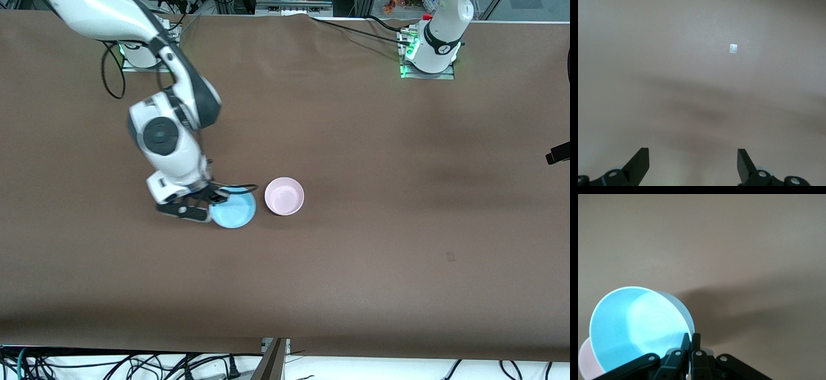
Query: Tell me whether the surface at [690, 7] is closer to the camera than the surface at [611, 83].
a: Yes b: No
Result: a
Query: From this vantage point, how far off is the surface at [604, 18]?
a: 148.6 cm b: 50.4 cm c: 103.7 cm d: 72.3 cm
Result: b
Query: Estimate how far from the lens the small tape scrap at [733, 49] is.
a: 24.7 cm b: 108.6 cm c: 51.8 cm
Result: c
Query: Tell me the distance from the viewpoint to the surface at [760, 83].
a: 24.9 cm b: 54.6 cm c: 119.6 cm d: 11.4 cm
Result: b
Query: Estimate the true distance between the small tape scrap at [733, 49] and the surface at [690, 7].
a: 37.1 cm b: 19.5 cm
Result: b
